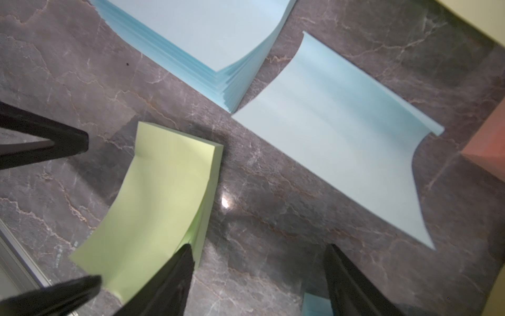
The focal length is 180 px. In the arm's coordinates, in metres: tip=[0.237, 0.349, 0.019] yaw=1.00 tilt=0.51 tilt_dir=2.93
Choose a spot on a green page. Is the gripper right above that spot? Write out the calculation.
Green page: pixel (158, 214)
Spot straight below the gripper: (261, 244)
Gap right in the picture ≈ -0.054 m
Gap up in the picture ≈ 0.019 m
Picture right, in the arm's axes = (cos(yaw), sin(yaw)) = (cos(1.00), sin(1.00)) = (0.540, 0.841)
Picture up, in the arm's axes = (-sin(yaw), cos(yaw)) = (-0.841, 0.540)
Move = gap right × picture right + gap up × picture up = -0.054 × (0.540, 0.841) + 0.019 × (-0.841, 0.540) = (-0.045, -0.035) m
New position = tip + move = (0.237, 0.349) + (-0.045, -0.035) = (0.192, 0.314) m
Distance to move = √((-0.045)² + (-0.035)²) = 0.057 m
Lined up (within 0.02 m)? 0.057 ≥ 0.02, so no
